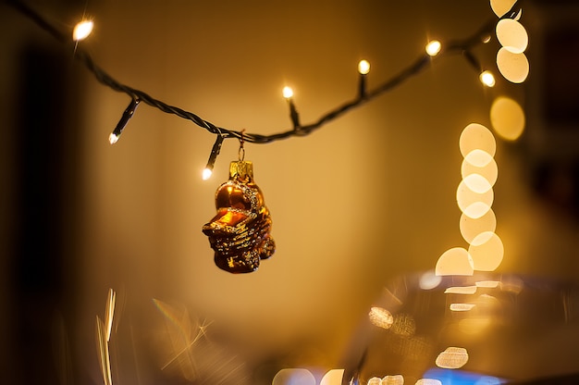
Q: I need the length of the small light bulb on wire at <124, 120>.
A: About 0.026 m.
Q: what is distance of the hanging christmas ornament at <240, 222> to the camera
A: Depth: 0.483 m.
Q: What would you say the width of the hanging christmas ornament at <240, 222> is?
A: Probably around 0.036 m.
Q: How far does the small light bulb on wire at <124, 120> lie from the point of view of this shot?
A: 0.452 m from the camera.
